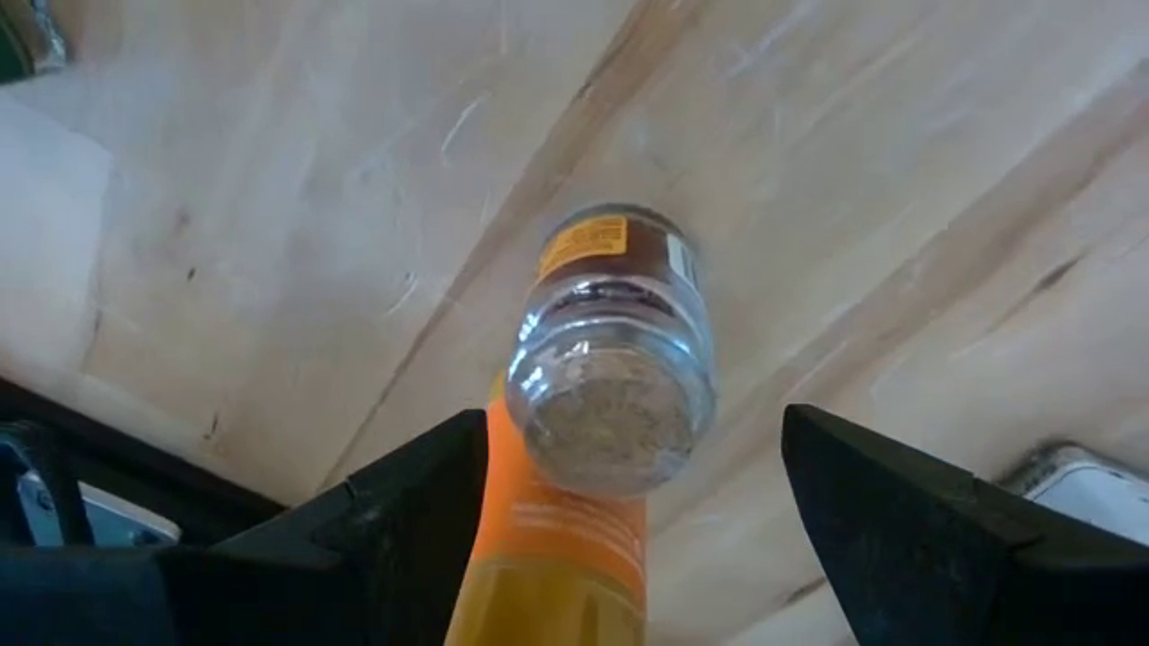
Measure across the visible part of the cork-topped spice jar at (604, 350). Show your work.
Physical span ≈ 3.8 cm
Edge pixels: (516, 350), (711, 350)
Span in the image = 711 - 516 = 195 px
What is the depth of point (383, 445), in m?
0.203
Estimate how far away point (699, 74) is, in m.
0.123
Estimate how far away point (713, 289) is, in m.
0.154
